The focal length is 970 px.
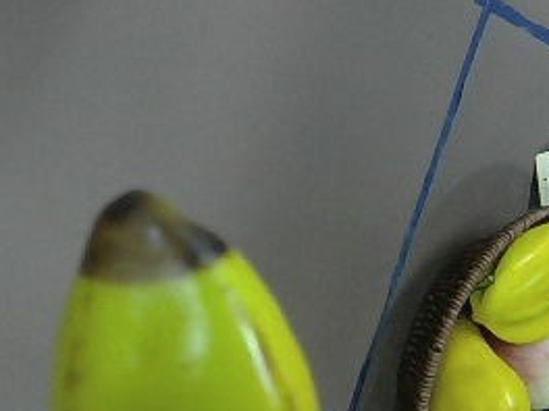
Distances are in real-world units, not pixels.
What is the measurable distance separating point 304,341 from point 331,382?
0.05 metres

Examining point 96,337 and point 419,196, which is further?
point 419,196

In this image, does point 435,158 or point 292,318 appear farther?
point 435,158

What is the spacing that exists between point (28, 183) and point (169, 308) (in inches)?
11.70

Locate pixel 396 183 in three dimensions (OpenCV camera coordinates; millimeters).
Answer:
(76, -14, 630)

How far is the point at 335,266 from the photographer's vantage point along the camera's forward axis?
1.994ft

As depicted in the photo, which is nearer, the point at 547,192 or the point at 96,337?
the point at 96,337

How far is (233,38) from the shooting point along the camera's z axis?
48.0cm

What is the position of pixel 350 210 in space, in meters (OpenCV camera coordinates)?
(0.045, 0.003, 0.601)

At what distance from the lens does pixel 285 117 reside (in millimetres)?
529

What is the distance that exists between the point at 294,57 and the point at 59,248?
16.9 centimetres

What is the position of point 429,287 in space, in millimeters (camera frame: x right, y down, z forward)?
(105, 56, 700)

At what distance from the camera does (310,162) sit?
0.56m

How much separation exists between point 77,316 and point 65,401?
0.01 m

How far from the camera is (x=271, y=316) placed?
0.14 m

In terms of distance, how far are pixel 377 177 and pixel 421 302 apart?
12.5 centimetres

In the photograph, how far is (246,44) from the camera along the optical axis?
1.600ft

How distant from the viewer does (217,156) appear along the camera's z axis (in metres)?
0.50

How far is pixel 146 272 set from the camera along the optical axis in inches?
5.10

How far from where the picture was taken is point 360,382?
2.194 ft

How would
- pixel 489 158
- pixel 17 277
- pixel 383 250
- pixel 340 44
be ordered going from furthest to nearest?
1. pixel 489 158
2. pixel 383 250
3. pixel 340 44
4. pixel 17 277

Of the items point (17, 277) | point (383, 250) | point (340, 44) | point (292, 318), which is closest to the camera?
point (17, 277)

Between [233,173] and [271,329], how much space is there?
377 mm
